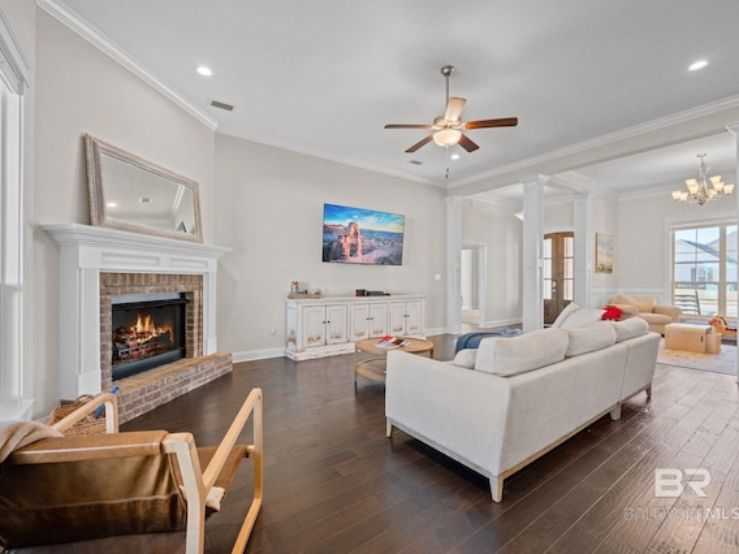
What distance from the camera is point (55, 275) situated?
264cm

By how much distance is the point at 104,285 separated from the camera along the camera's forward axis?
115 inches

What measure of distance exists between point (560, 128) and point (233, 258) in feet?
15.4

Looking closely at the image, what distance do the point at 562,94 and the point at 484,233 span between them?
4.63 meters

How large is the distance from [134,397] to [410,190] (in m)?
5.44

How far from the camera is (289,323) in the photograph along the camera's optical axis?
200 inches

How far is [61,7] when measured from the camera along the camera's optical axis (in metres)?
2.57

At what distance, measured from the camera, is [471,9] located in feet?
8.40

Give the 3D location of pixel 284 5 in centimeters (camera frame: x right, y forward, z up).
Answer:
(-63, 256, 202)

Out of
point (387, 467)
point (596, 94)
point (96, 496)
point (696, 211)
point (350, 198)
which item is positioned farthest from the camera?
point (696, 211)

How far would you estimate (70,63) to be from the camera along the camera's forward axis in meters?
2.71

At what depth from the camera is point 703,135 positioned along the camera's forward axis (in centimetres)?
412

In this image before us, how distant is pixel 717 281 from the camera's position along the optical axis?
277 inches

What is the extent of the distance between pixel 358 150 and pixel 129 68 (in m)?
3.02

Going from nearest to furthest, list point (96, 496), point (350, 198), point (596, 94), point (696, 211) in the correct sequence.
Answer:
point (96, 496) → point (596, 94) → point (350, 198) → point (696, 211)

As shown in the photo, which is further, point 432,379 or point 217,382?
point 217,382

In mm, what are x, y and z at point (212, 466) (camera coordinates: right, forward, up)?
(-506, 1108, -611)

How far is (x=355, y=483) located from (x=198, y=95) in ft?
13.4

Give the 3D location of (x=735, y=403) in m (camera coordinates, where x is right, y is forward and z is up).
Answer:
(3.42, 3.22, -1.18)

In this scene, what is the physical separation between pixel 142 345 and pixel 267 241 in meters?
2.09

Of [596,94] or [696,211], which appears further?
[696,211]

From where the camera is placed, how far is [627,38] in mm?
2870
